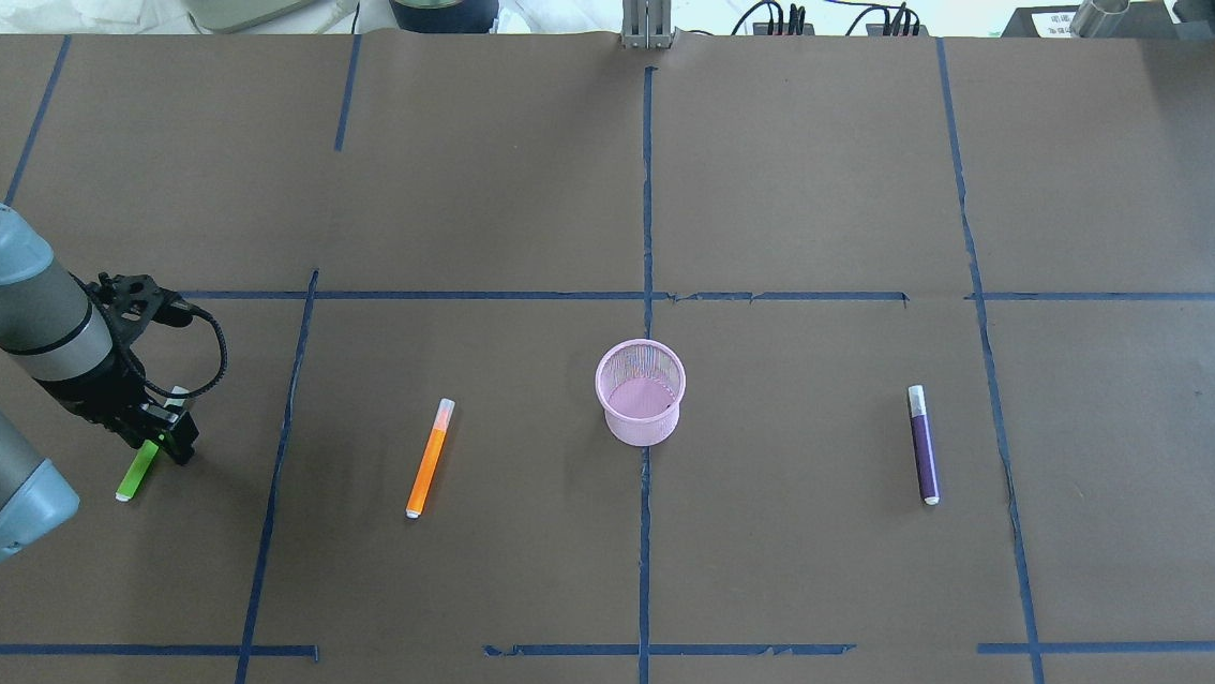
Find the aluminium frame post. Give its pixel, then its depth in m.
(646, 24), 0.989 m
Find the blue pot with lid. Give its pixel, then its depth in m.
(428, 16), 1.096 m
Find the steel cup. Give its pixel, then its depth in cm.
(1090, 20), 108.0 cm
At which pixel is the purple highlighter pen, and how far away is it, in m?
(925, 456), 0.824 m
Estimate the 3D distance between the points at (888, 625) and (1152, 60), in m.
0.862
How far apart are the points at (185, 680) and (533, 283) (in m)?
0.543
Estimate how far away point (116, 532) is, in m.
0.791
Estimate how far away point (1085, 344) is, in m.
0.885
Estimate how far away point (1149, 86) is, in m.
1.021
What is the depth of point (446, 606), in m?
0.767
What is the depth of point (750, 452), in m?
0.828
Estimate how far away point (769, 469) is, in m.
0.825
